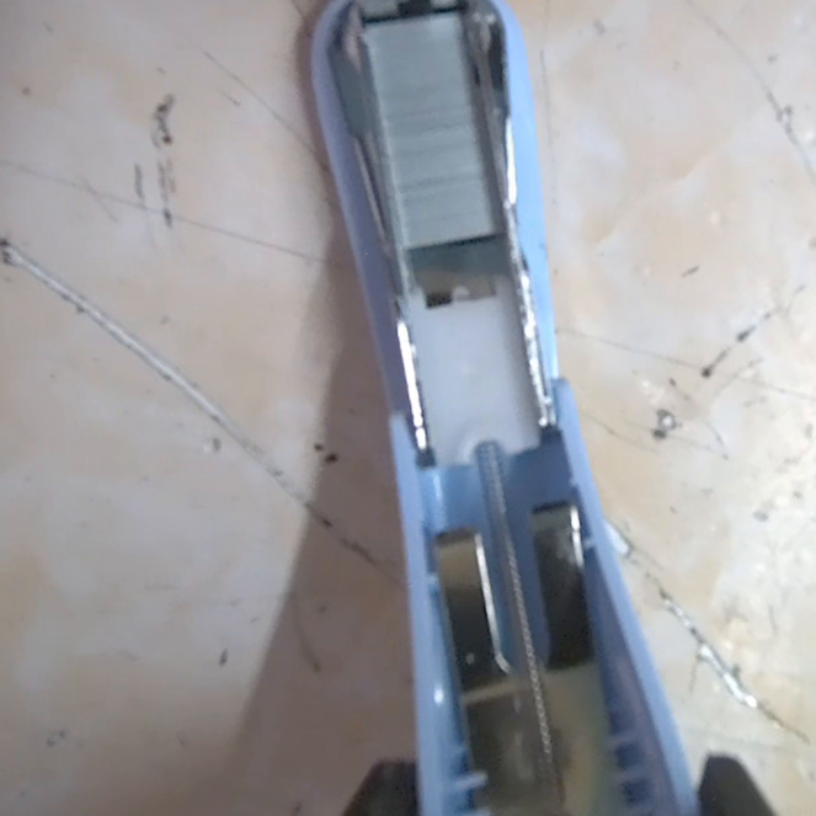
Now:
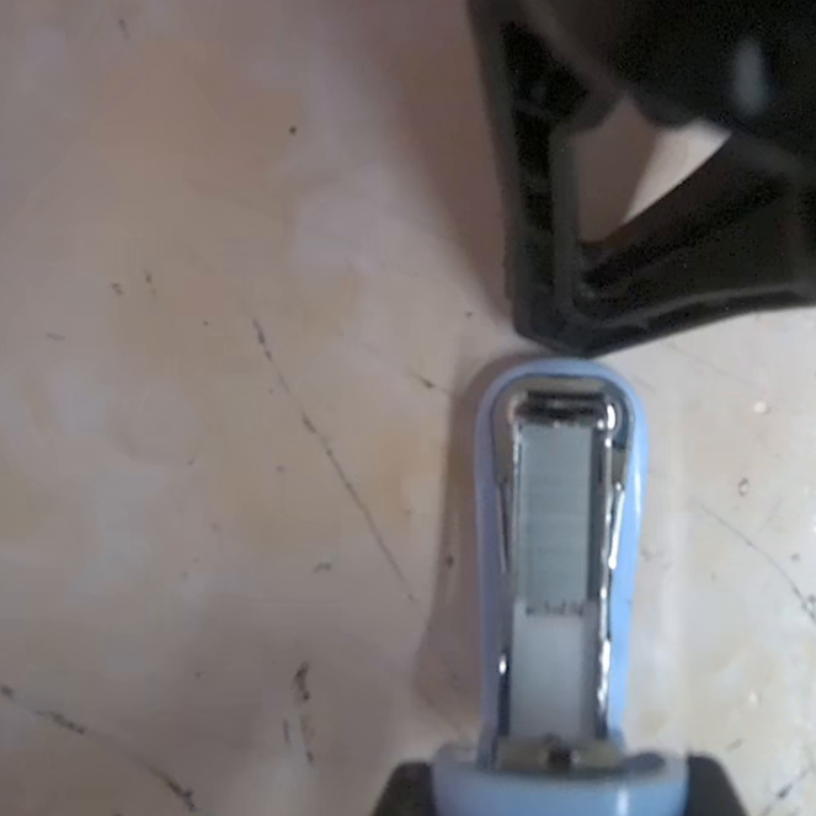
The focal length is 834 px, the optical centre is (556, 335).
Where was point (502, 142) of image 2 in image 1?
moved
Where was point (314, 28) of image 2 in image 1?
out of view
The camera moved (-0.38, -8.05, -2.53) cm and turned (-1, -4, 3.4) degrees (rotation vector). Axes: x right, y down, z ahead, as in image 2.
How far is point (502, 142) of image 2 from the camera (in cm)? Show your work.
Same point in image 1: it moved, so can't triangulate
Depth by eye ≈ 8.5 cm
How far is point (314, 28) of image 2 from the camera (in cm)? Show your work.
Same point in image 1: out of view, so can't triangulate
Depth by eye ≈ 13.8 cm
